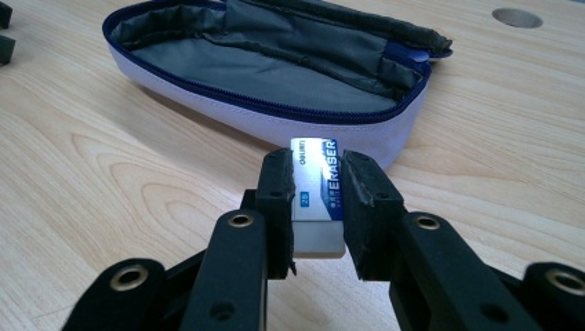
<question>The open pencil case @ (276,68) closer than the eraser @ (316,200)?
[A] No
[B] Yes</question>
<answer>A</answer>
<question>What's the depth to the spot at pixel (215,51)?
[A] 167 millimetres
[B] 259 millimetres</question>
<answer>B</answer>
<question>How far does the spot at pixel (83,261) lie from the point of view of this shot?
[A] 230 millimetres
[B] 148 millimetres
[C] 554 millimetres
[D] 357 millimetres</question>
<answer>B</answer>
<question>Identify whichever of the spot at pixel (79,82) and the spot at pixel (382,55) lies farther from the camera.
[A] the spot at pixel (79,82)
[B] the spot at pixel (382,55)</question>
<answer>A</answer>
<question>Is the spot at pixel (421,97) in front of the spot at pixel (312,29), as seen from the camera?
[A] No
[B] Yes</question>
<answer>B</answer>
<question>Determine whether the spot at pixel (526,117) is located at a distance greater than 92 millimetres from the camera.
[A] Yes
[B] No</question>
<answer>A</answer>
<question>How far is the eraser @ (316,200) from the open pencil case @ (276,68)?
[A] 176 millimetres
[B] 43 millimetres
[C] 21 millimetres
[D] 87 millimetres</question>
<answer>A</answer>
